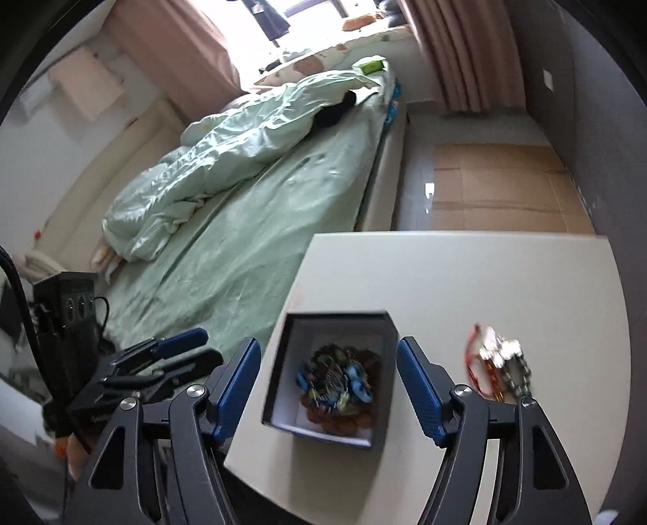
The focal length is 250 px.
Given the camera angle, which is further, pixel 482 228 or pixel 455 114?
pixel 455 114

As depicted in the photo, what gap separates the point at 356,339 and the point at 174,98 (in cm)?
245.9

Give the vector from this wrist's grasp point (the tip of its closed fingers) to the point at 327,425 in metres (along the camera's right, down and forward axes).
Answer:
(0.000, 0.098, 0.069)

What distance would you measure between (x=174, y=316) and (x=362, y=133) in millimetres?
625

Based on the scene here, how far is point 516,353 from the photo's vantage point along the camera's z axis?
0.531ft

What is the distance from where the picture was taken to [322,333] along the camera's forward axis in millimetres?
248

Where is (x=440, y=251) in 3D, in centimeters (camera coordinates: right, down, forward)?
(13.1, -3.0, 26.4)

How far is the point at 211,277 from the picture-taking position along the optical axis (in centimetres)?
44.3

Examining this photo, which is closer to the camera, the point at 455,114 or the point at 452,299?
the point at 452,299

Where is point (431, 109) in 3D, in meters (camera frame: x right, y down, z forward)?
(0.660, -1.067, 1.210)

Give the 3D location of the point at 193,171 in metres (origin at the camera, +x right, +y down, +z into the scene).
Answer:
(-0.438, -0.351, 0.680)

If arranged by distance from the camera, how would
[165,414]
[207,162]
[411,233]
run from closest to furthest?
[165,414] < [411,233] < [207,162]

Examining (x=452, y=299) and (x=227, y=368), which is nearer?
(x=227, y=368)

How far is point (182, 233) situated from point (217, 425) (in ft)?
2.502

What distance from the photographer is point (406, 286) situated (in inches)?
10.32

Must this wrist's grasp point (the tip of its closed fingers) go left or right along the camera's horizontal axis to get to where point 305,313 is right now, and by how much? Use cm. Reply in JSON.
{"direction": "left", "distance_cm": 2.1}

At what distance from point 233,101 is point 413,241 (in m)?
1.710

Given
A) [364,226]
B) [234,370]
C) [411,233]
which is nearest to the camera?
[234,370]

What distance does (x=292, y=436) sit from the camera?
22.0cm

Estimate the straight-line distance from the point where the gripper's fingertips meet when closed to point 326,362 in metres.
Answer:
0.109

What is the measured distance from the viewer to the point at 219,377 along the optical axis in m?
0.080

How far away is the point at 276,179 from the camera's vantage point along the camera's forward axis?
55.4 centimetres

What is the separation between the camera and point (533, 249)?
0.205m

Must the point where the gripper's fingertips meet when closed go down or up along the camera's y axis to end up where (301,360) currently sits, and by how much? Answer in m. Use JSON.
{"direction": "down", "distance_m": 0.045}

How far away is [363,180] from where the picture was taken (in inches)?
21.62

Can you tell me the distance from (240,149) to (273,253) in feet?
1.400

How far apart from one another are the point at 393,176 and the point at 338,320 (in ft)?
2.428
